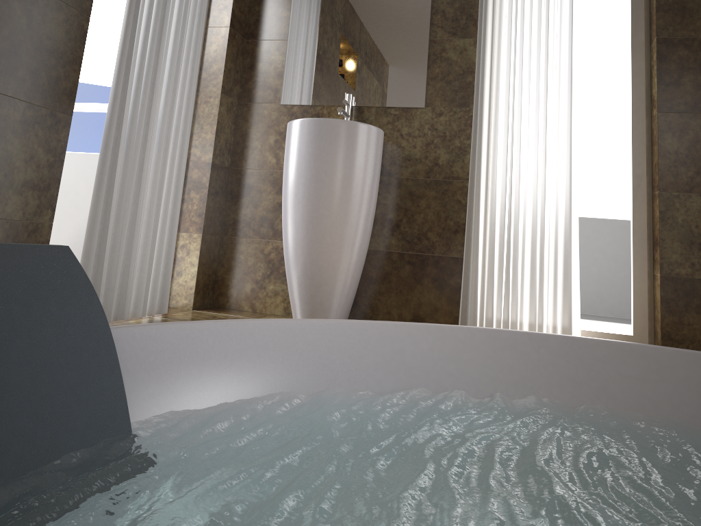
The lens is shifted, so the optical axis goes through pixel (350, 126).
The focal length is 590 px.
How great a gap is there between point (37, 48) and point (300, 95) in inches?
57.3

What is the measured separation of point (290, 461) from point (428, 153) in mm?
2187

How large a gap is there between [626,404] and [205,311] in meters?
2.06

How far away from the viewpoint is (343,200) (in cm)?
254

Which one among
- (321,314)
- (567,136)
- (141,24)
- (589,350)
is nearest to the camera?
(589,350)

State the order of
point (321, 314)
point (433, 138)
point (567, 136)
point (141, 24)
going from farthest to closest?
1. point (433, 138)
2. point (567, 136)
3. point (321, 314)
4. point (141, 24)

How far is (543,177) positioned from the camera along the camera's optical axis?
8.84ft

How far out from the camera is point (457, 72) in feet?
9.64

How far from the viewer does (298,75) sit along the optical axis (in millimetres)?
3144

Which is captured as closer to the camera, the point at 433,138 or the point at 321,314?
the point at 321,314

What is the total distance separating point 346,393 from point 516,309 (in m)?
1.65

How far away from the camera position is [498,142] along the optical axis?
2805mm

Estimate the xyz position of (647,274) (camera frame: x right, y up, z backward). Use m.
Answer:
(1.33, -0.66, -2.65)

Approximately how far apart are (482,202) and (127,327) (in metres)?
2.03

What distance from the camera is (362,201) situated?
2583 mm

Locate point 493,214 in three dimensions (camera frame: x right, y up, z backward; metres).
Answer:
(0.65, -0.40, -2.70)

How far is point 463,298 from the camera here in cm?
265

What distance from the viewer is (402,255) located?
2818mm

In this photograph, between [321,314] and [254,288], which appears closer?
[321,314]

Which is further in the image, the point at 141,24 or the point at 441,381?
the point at 141,24

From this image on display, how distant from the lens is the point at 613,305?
4.85 meters

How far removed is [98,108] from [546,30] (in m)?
2.28

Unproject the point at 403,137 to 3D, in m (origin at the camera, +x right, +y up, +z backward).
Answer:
(0.26, -0.05, -2.94)
